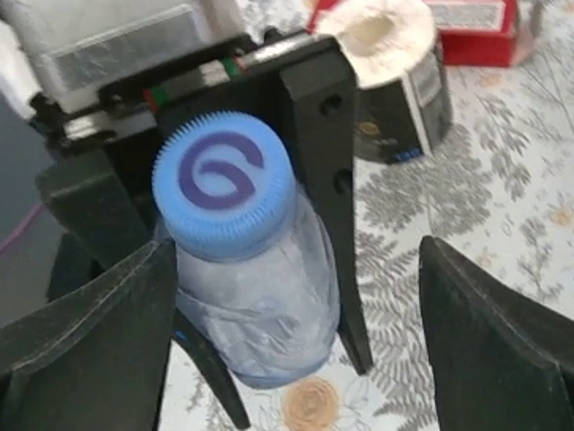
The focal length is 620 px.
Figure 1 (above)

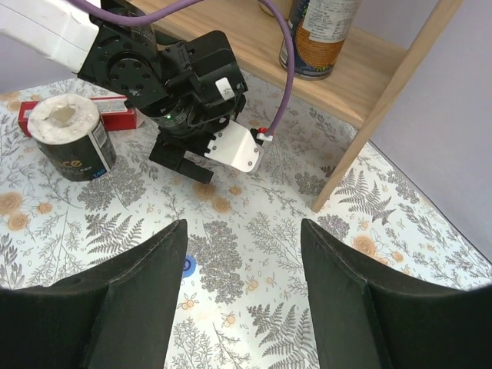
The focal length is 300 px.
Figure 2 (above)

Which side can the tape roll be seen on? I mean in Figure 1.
right
